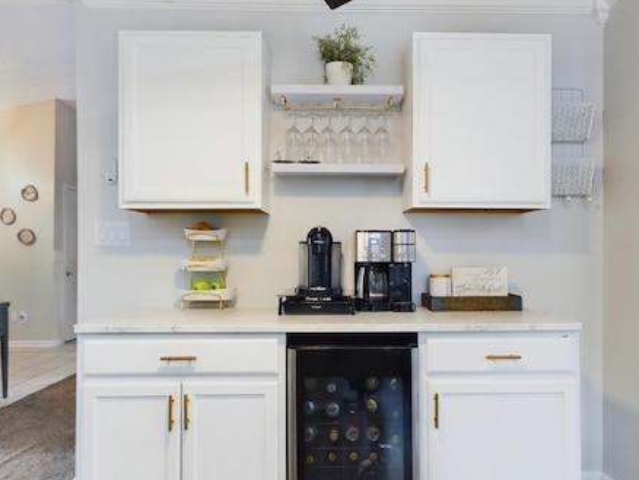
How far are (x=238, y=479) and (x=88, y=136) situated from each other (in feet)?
5.85

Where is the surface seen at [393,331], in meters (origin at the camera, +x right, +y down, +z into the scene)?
(0.28, 0.35, 1.94)

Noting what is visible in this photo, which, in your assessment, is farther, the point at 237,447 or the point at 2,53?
the point at 2,53

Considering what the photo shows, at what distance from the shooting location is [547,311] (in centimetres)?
252

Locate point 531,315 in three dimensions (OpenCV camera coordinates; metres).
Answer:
(0.91, 0.32, 2.14)

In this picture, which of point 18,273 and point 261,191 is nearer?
point 261,191

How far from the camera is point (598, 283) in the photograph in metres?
2.55

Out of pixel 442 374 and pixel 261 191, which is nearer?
pixel 442 374

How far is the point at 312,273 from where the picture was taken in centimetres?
237

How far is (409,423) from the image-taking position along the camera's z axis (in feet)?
6.36

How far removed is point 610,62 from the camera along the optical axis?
8.07 feet

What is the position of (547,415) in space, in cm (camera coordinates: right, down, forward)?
(88, 67, 193)

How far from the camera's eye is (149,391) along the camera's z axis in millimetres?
1967

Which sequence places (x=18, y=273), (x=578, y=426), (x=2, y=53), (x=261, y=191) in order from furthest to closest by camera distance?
(x=18, y=273)
(x=2, y=53)
(x=261, y=191)
(x=578, y=426)

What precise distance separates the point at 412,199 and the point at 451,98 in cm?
47

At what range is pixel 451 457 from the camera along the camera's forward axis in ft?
6.38

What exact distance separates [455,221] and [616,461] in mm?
1388

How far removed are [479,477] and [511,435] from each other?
0.20 m

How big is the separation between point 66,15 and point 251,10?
2110 millimetres

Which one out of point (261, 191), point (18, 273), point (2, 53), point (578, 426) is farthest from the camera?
point (18, 273)

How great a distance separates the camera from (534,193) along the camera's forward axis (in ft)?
7.23

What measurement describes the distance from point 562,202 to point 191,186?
1.83 m

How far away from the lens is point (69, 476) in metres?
2.82
